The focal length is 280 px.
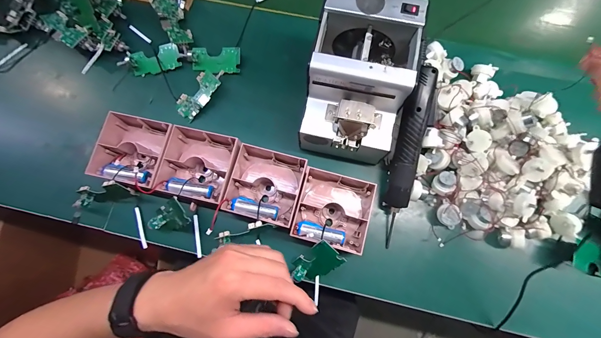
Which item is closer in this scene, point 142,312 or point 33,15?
point 142,312

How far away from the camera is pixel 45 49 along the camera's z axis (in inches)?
19.68

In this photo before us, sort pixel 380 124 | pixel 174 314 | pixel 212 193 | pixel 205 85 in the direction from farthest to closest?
pixel 205 85, pixel 212 193, pixel 380 124, pixel 174 314

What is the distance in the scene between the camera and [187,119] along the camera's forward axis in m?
0.473

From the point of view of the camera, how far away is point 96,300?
0.306 m

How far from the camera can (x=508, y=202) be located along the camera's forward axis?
15.51 inches

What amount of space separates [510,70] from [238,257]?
534 millimetres

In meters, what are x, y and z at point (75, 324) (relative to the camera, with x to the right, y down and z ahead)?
(-0.233, 0.161, 0.292)

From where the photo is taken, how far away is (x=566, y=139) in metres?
0.420

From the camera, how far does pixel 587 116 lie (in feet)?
1.364

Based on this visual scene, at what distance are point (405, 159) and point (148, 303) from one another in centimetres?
34.7

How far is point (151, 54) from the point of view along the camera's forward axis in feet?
1.592

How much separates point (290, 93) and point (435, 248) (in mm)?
365

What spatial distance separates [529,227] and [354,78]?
0.322 m

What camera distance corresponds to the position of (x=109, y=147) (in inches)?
16.34

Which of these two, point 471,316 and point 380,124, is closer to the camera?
point 380,124

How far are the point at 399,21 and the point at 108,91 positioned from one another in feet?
1.614

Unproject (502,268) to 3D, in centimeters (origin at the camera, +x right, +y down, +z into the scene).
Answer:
(29.5, 14.5, 41.6)

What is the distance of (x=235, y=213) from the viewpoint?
0.415 meters

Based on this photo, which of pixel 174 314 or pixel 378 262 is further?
pixel 378 262

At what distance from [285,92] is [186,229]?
0.980 feet

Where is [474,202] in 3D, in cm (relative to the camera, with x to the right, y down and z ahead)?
(24.9, 4.8, 40.6)

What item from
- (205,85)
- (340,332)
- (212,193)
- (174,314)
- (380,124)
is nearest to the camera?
(174,314)
